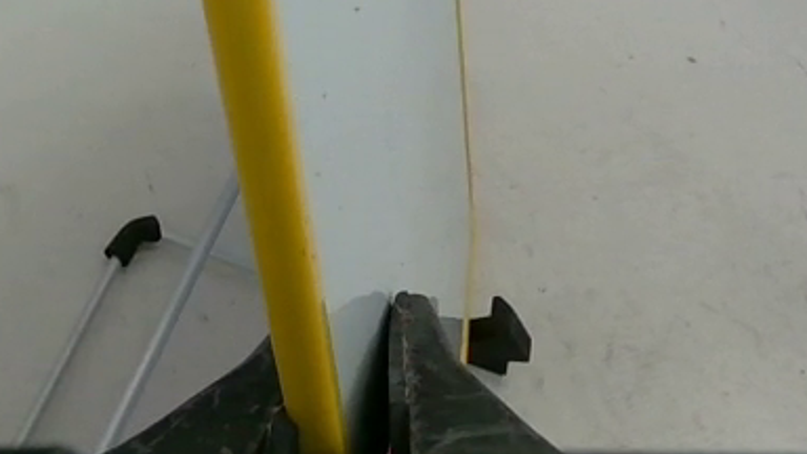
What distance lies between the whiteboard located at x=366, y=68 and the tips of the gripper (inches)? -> around 1.8 inches
